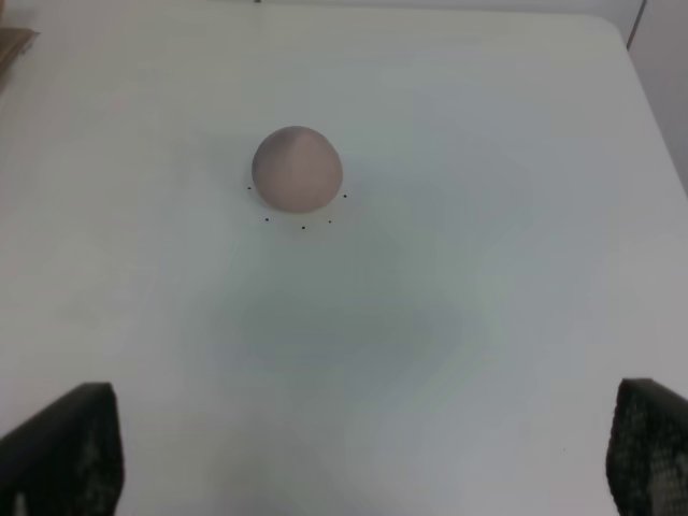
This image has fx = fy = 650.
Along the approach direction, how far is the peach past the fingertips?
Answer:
14.1 inches
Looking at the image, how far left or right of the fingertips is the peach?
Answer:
Left: 1.0 inches
